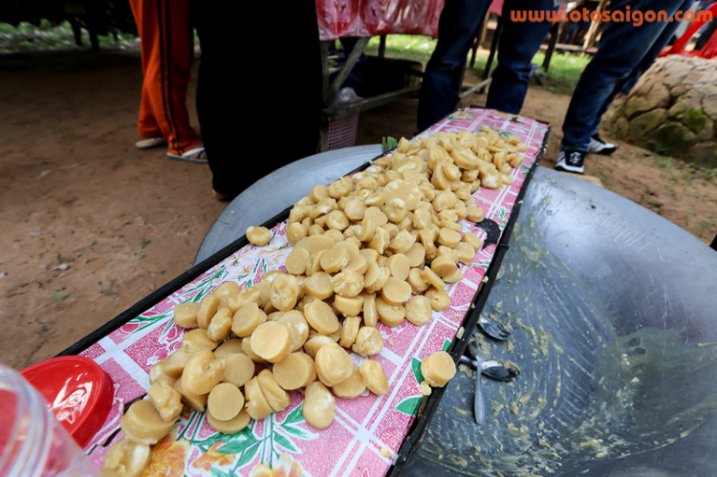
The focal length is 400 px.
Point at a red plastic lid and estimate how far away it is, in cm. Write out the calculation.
Position in the image: (74, 393)
Edge pixels: (45, 360), (101, 425)
Apparent span = √((101 − 45)² + (425 − 360)²) = 86 px
True span ≈ 8.6 cm
Depth = focal length × true span / apparent span = 400 × 8.6 / 86 = 40.0 cm
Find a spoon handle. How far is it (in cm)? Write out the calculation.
Position in the image: (478, 398)
Edge pixels: (477, 357), (479, 424)
Apparent span = √((479 − 477)² + (424 − 357)²) = 67 px
True span ≈ 10.3 cm
Depth = focal length × true span / apparent span = 400 × 10.3 / 67 = 61.5 cm
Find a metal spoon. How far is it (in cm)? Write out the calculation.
Position in the image: (492, 369)
Edge pixels: (461, 358), (517, 376)
Apparent span = √((517 − 461)² + (376 − 358)²) = 59 px
True span ≈ 9.9 cm
Depth = focal length × true span / apparent span = 400 × 9.9 / 59 = 67.1 cm
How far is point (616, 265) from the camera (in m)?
0.740
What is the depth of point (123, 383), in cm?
42.1
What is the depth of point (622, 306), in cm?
70.9
